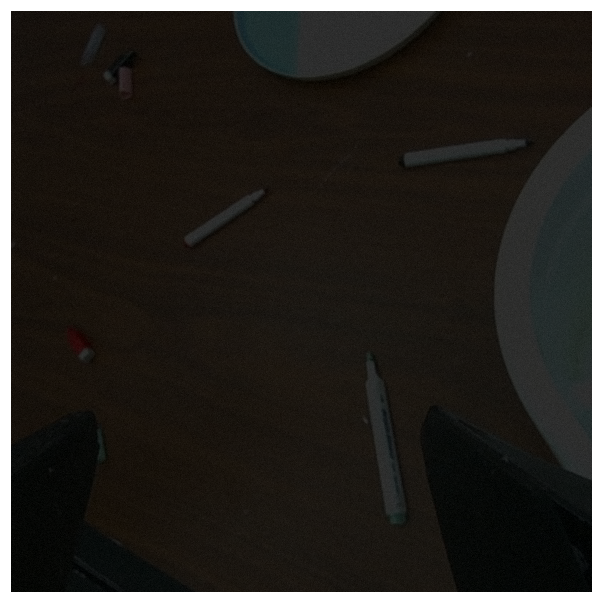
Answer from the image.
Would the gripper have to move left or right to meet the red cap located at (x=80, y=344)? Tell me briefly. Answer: Pretty sure it's left.
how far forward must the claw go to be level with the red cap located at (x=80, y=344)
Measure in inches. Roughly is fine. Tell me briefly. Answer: 10in along the approach axis.
